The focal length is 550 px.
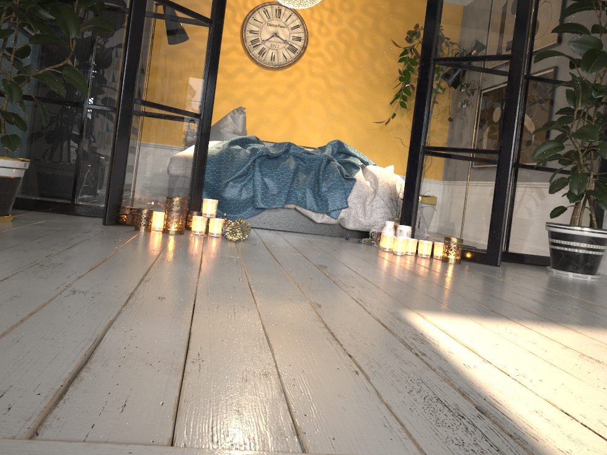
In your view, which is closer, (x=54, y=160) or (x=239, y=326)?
(x=239, y=326)

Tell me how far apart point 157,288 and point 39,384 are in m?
0.71

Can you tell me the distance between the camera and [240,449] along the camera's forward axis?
67cm

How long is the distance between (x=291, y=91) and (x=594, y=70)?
3.56m

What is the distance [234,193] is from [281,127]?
2454 millimetres

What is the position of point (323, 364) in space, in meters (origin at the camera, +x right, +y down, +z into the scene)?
(0.04, 0.25, 1.02)

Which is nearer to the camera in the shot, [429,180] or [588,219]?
[429,180]

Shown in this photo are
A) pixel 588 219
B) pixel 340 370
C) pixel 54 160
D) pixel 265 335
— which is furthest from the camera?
pixel 588 219

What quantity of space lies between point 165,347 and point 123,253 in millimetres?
1088

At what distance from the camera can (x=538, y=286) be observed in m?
2.59

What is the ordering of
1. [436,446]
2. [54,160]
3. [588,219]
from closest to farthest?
[436,446] < [54,160] < [588,219]

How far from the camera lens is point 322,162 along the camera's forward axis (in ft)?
12.8

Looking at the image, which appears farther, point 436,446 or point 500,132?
point 500,132

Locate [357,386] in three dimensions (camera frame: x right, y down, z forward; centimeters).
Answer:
(9, 26, 93)

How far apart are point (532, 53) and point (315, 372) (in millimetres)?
3260

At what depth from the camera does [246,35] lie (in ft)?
18.9

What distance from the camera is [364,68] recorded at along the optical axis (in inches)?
238

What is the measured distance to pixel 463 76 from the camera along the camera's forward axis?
327cm

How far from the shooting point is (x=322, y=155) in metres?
3.93

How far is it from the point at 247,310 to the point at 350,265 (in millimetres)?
1153

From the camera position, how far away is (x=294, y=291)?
5.55 ft

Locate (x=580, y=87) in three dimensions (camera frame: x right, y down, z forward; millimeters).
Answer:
(1459, -739, 2851)

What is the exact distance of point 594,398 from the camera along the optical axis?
1.03 meters
